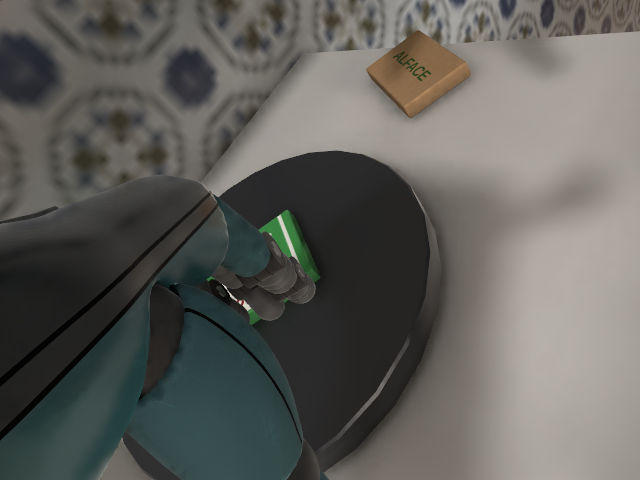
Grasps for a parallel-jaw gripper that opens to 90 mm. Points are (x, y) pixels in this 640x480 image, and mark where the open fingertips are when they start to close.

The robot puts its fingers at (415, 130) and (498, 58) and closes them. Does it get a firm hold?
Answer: No

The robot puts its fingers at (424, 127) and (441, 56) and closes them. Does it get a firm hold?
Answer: No

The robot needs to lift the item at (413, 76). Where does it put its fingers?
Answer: [[377, 103], [455, 46]]

